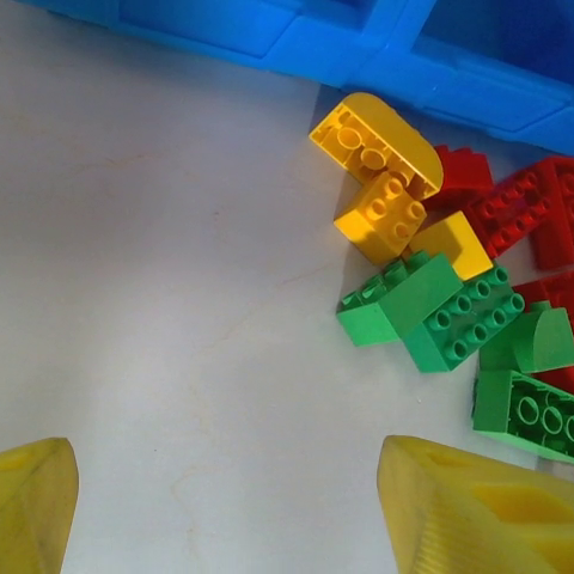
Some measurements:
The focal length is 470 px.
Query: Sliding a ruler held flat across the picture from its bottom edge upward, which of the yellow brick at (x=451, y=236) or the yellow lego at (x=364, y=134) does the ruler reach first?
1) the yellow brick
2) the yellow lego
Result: 1
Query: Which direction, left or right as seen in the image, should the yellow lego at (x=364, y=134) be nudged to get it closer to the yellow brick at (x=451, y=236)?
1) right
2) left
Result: 1
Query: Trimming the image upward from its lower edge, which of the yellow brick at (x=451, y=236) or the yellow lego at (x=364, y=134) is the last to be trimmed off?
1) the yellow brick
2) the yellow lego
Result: 2
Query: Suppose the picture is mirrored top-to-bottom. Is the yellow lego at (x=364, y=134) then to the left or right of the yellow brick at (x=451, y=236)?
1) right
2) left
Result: 2
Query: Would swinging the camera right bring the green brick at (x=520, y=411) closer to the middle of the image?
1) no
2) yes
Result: 2
